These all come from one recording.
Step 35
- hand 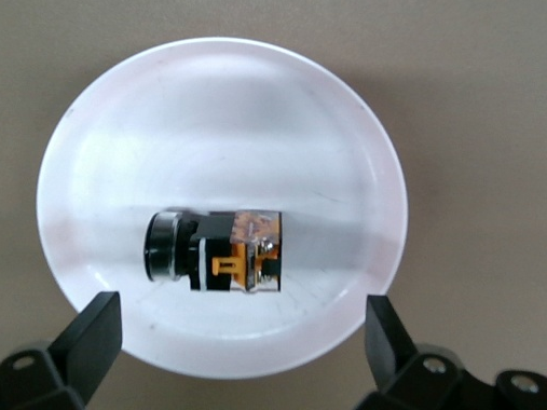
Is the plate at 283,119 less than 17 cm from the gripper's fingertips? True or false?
True.
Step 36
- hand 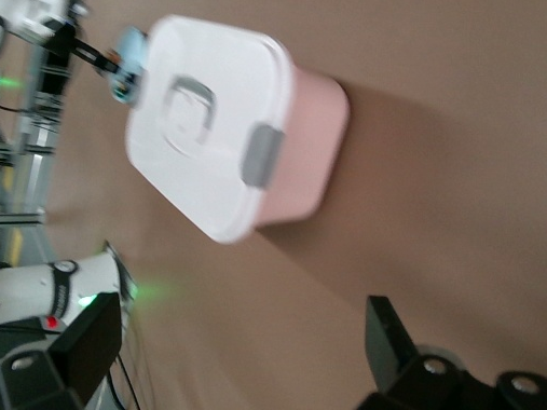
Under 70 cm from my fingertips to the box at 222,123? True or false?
True.
